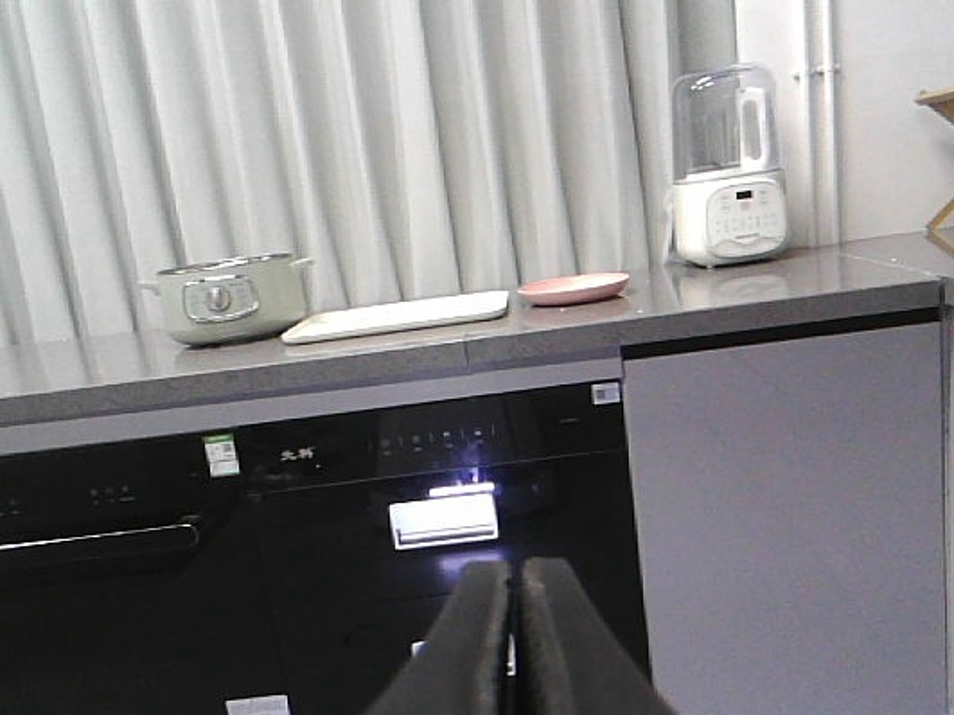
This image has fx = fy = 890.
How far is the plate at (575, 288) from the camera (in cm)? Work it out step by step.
Physical size ≈ 17.4 cm
Edge pixels: (524, 296), (625, 282)
Size in pixels = √((625 − 524)² + (296 − 282)²) = 102 px
Depth = focal length × physical size / size in pixels = 890 × 17.4 / 102 = 151.8 cm
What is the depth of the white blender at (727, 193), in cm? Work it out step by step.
Physical size ≈ 36.3 cm
Edge pixels: (719, 71), (732, 262)
Size in pixels = √((732 − 719)² + (262 − 71)²) = 191 px
Depth = focal length × physical size / size in pixels = 890 × 36.3 / 191 = 169.1 cm
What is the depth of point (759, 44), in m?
1.79
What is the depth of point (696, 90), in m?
1.72
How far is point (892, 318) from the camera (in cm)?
129.9
